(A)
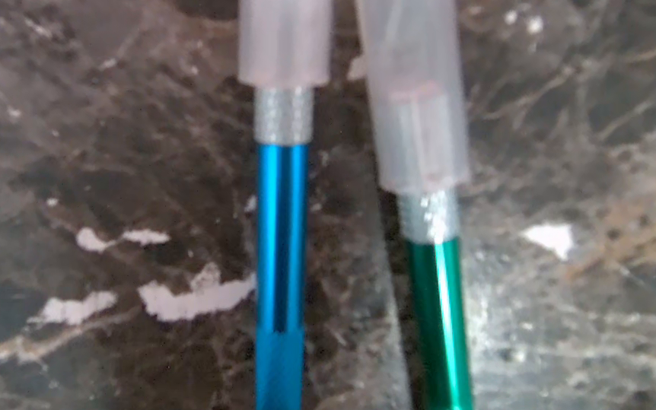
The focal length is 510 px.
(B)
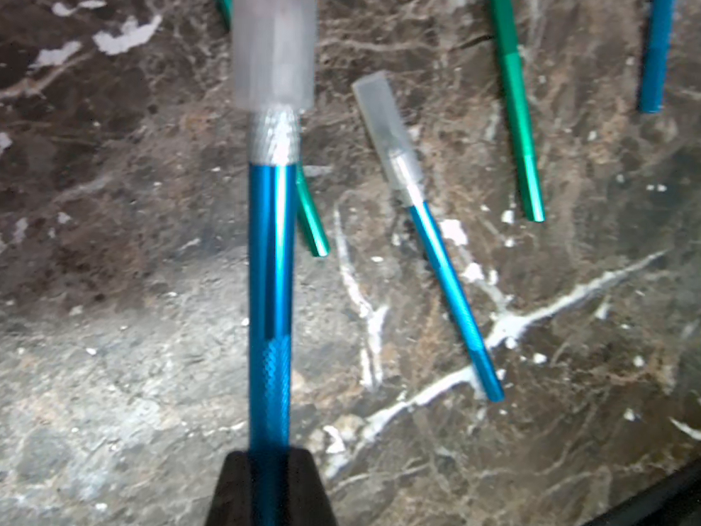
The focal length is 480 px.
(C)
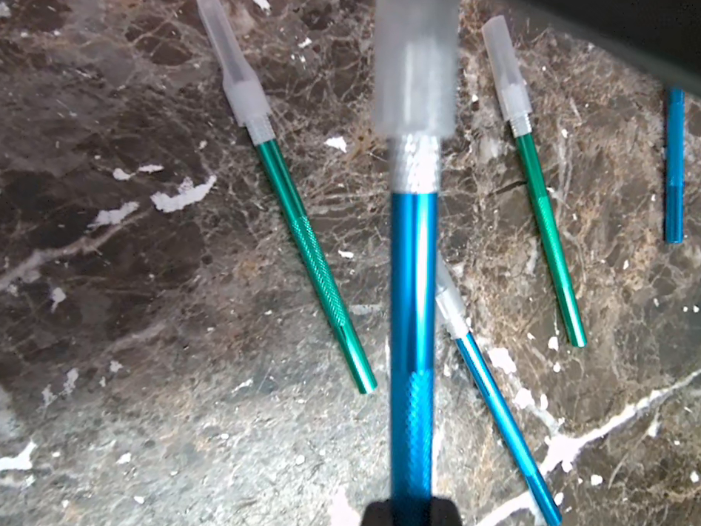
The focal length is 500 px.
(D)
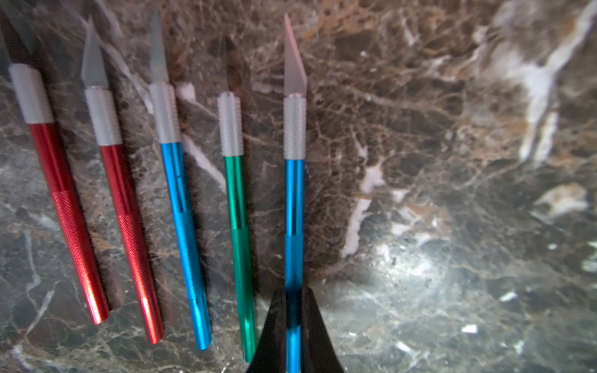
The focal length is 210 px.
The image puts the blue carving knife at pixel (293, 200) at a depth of 7.9 cm.
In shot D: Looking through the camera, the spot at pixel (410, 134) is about 7.6 cm away.
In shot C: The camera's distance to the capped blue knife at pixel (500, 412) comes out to 20.5 cm.
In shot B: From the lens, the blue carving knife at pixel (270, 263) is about 7.5 cm away.
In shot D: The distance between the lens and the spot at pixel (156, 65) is 7.9 cm.
